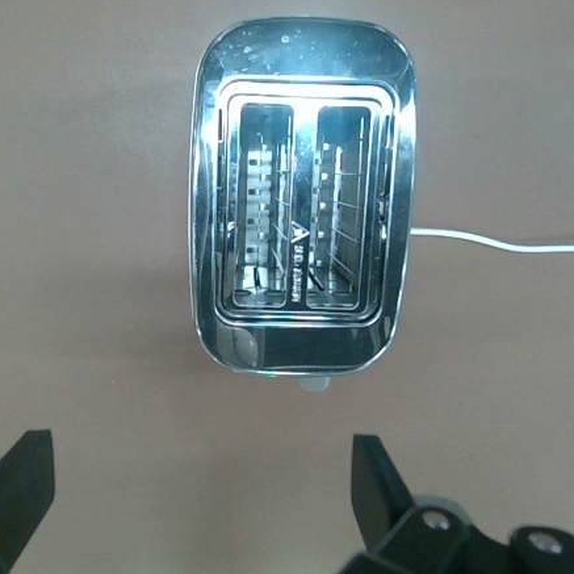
the chrome-topped toaster at pixel [301, 252] offset from gripper (L/R) (mm; use signs: + is left): -55
Cam-frame end effector up/down to face the chrome-topped toaster at pixel [301, 252]: up
jaw tips to the chrome-topped toaster at pixel [301, 252] forward along the gripper's pointing direction (mm): 201
